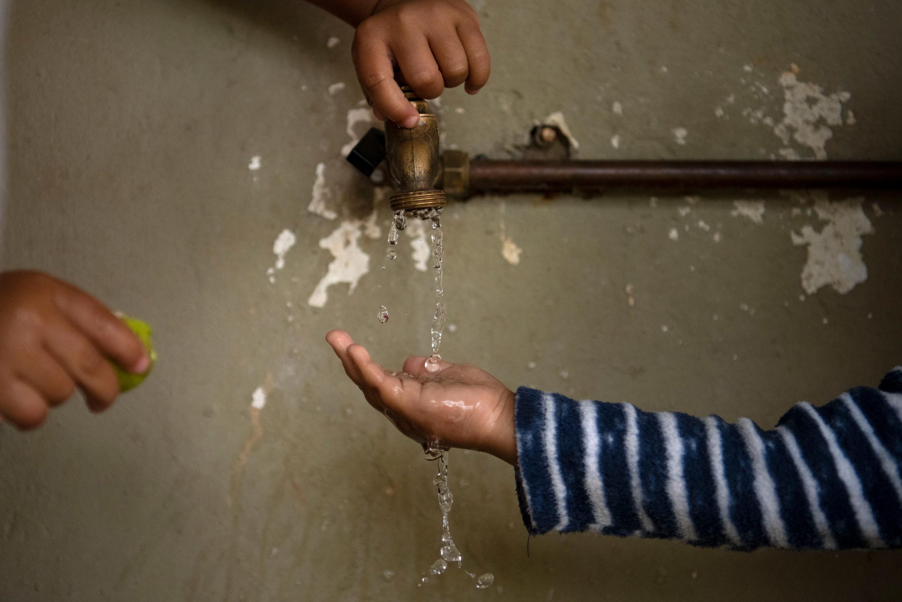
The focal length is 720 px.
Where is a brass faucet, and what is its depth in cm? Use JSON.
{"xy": [414, 160], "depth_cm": 46.5}
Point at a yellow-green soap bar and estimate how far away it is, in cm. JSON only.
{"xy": [148, 345], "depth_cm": 38.8}
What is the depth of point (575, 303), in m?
0.608
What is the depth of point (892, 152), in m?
0.629
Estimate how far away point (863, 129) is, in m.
0.626
